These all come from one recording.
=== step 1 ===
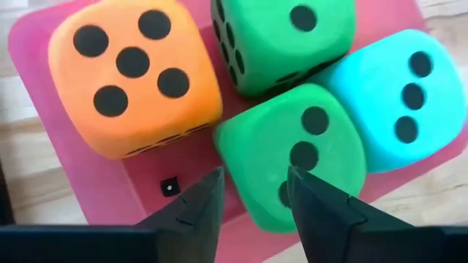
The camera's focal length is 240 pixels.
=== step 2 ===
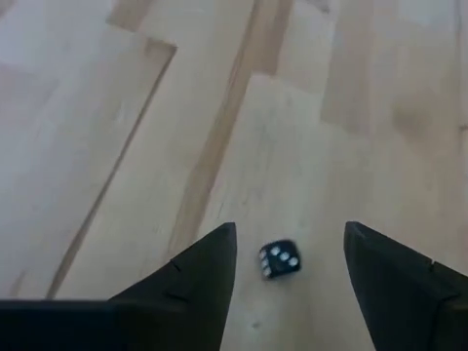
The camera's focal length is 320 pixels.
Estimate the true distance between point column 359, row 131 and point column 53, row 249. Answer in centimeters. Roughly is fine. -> around 16 centimeters
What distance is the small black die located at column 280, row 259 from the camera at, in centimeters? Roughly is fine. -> around 13 centimeters
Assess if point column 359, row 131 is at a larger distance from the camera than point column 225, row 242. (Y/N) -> Y
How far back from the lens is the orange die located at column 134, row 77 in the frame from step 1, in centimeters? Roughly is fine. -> around 12 centimeters
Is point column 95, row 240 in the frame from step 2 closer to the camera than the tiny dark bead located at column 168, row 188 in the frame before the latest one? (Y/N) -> Y
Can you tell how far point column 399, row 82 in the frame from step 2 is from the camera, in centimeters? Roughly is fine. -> around 19 centimeters
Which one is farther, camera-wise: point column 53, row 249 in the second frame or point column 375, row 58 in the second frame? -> point column 375, row 58 in the second frame
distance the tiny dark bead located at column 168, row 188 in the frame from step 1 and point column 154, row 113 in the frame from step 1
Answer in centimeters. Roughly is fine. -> around 10 centimeters
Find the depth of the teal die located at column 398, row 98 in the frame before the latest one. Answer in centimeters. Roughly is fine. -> around 14 centimeters
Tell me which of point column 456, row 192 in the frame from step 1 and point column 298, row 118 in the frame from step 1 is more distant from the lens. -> point column 456, row 192 in the frame from step 1
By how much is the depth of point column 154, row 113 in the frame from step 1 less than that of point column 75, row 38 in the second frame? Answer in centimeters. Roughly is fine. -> 5 centimeters
